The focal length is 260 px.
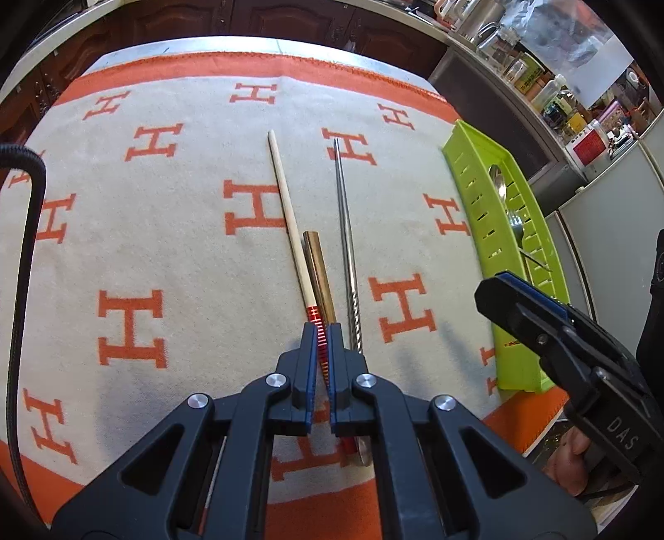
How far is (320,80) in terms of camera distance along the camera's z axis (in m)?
0.268

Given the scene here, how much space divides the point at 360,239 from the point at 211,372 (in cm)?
13.0

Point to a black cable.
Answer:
(25,249)

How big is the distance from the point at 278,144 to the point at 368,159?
8.3 cm

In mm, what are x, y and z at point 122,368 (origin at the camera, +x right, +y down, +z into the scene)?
(-112, 60, 97)

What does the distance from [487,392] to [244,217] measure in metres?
0.232

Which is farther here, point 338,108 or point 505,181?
point 505,181

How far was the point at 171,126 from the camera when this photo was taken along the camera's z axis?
0.563ft

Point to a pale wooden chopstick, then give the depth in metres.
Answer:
[287,211], 0.167 metres

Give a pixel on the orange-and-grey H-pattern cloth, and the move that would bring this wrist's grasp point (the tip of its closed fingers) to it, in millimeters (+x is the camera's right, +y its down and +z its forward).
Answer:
(166,232), offset (-100, -52, 7)

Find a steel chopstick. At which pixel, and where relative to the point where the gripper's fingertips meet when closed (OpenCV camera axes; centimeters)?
(347, 244), offset (1.5, -4.5, 4.2)

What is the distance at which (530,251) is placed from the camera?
24.2 cm

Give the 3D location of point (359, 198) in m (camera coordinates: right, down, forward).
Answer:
(0.026, -0.048, 0.196)

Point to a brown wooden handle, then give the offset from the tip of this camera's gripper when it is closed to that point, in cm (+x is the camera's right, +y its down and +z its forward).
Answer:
(318, 273), offset (-0.4, -2.6, 2.1)

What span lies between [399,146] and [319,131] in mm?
91

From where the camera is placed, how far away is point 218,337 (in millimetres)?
125

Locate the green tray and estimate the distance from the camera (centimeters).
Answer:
(469, 165), 23.0 centimeters

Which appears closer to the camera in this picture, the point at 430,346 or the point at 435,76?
the point at 430,346

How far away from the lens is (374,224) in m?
0.190

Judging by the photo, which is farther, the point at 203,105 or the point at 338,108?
the point at 338,108

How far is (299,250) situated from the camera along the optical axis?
6.16 inches

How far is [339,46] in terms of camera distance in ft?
2.077

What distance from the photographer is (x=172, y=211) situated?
5.67 inches
